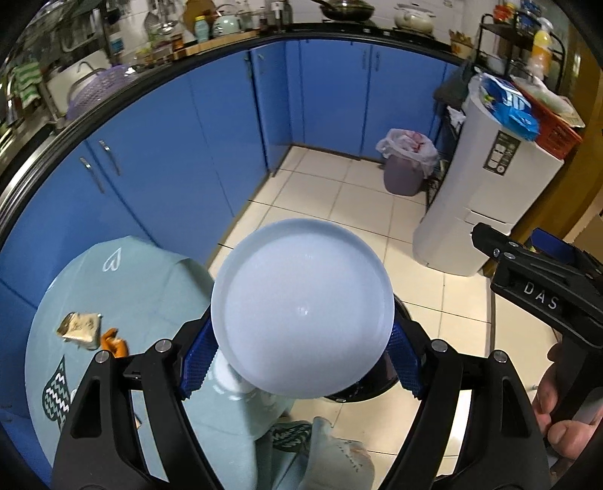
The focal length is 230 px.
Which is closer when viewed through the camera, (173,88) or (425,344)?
(425,344)

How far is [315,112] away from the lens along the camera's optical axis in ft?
4.014

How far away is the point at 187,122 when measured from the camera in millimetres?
607

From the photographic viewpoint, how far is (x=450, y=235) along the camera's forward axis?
0.751 meters

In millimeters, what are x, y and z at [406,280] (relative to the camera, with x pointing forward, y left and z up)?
(907, -448, -159)

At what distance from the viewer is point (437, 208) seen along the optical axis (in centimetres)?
78.1

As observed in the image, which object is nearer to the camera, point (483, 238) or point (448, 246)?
point (483, 238)

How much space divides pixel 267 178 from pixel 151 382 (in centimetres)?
132.7

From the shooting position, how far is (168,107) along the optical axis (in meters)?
0.509

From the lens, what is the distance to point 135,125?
1.420 feet

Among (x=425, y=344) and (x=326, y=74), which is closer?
(x=425, y=344)

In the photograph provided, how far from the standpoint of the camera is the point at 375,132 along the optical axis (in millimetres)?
1181

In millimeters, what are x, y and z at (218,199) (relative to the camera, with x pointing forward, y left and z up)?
(918, 344, 181)

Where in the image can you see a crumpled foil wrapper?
(80, 329)

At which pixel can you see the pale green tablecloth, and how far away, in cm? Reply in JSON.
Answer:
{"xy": [124, 287], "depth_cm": 26.9}

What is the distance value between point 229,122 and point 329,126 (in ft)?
2.261

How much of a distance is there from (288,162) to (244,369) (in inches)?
56.45

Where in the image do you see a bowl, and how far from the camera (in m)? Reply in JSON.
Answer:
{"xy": [302, 309], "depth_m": 0.088}

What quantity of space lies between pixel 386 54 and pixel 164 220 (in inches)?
47.25

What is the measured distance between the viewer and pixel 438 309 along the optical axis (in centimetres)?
81.7
